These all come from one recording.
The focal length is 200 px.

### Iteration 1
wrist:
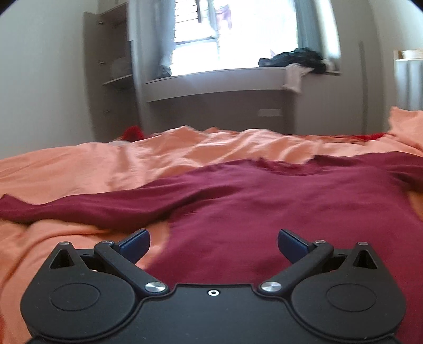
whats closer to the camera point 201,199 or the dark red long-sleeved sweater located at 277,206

the dark red long-sleeved sweater located at 277,206


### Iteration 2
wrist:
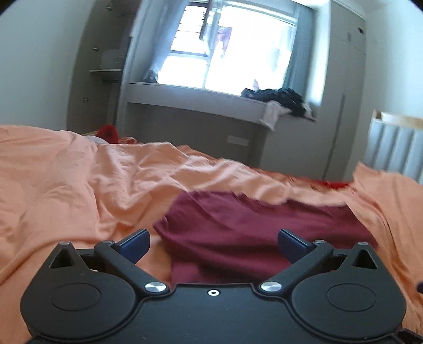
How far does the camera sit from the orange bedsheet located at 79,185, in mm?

375 mm

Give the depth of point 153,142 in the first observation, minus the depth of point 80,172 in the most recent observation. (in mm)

234 mm

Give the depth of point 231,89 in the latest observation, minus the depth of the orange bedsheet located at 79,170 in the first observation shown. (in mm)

1766 mm


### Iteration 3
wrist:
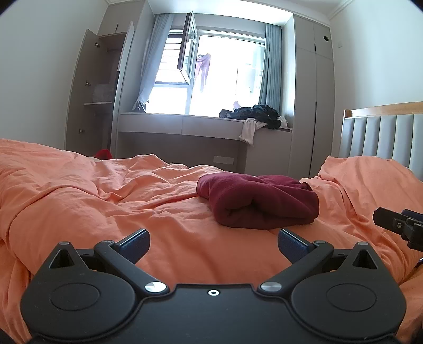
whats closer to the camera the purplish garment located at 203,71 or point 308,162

point 308,162

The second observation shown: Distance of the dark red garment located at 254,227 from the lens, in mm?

372 mm

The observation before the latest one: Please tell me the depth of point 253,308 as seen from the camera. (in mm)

52 mm

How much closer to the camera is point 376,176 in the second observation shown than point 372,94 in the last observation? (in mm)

545 mm

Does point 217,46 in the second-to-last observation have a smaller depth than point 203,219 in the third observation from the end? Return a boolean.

false

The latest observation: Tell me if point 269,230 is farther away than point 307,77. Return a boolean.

false

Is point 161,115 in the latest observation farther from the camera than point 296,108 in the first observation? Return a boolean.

true

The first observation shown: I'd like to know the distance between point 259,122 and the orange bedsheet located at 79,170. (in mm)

1994 mm

